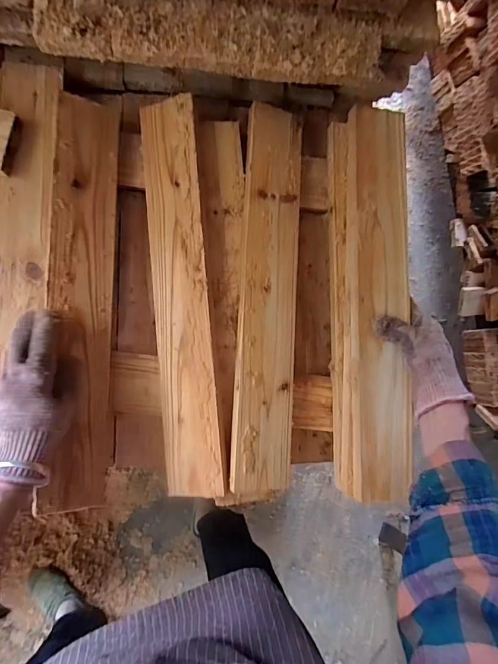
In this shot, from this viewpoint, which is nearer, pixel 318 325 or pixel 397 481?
pixel 397 481

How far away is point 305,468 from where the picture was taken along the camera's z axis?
43.74 inches

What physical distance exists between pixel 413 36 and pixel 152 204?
14.13 inches

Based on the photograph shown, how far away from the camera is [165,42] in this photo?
39.4 cm

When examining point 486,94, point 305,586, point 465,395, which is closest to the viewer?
point 465,395

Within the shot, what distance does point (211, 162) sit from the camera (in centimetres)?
49.6

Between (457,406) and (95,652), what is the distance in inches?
23.05

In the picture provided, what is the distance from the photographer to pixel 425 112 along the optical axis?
4.257 feet

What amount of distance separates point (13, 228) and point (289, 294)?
34.0 centimetres

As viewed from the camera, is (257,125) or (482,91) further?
(482,91)

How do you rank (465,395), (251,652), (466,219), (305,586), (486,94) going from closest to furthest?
1. (465,395)
2. (251,652)
3. (486,94)
4. (466,219)
5. (305,586)

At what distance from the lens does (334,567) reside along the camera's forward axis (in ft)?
3.69

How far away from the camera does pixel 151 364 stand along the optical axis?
1.611 ft

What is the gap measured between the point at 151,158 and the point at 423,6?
1.200 ft

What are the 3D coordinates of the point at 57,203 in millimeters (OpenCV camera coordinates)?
(-220, -148, 443)

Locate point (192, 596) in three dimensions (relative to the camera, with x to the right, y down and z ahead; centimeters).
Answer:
(-8.6, 40.7, 59.2)

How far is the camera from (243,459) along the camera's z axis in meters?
0.44

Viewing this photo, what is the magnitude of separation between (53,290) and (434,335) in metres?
0.44

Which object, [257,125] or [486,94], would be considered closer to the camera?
[257,125]

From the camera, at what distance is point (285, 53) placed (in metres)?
0.41

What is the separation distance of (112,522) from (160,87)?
1037mm

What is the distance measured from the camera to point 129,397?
18.71 inches

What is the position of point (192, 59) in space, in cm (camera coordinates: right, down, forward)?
(-5.9, -28.6, 40.4)
